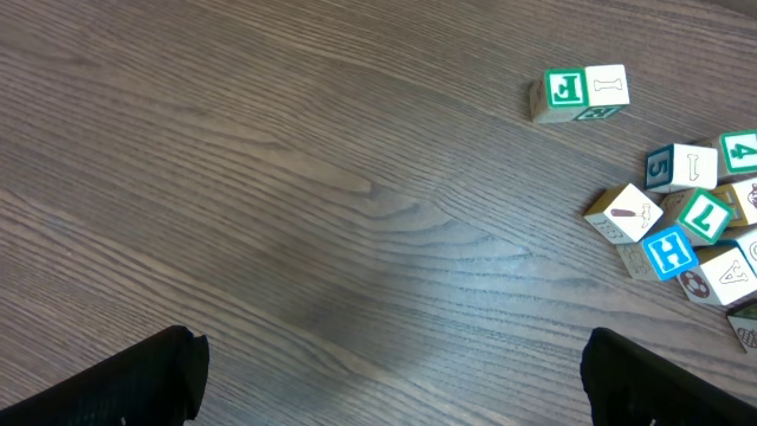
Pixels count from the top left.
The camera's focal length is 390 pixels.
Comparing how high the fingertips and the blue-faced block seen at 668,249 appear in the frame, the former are lower.
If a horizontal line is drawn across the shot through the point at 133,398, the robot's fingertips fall above it.
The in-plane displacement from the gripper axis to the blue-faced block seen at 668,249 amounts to 199 mm right and 64 mm down.
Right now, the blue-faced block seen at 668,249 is 259 mm from the gripper tips.
